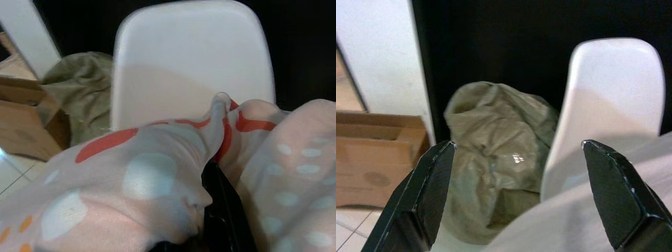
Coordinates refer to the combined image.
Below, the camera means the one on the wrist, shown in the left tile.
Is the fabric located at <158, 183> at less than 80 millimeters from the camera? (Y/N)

Y

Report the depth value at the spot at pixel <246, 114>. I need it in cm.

13.3 centimeters.

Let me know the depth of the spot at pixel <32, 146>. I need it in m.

0.959 meters, roughly.

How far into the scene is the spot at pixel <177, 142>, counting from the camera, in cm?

The depth is 8.0 centimeters.

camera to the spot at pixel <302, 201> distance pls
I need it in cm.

7.1 centimeters.

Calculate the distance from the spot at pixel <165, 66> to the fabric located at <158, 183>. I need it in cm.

They're about 36.3 centimeters apart.

